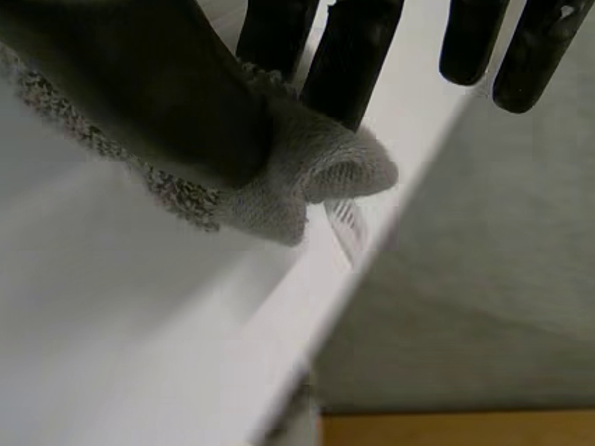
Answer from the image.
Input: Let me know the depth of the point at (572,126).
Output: around 651 millimetres
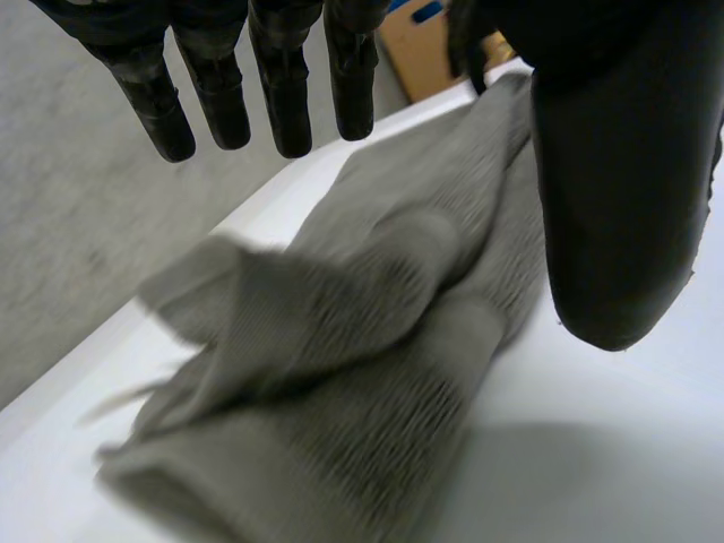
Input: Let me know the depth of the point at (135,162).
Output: around 675 millimetres
